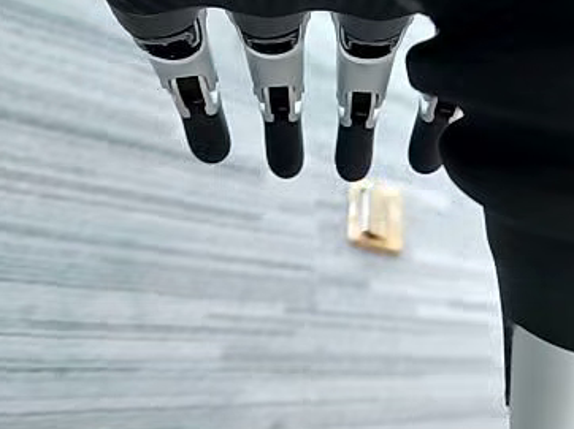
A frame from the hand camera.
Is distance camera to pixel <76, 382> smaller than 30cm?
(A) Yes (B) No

B

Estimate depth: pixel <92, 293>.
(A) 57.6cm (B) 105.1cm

A

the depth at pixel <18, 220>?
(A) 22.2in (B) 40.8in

A

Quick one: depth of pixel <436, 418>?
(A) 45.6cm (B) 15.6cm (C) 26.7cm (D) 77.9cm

D

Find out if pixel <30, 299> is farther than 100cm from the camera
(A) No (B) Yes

A

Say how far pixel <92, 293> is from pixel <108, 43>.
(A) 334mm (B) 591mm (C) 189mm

A

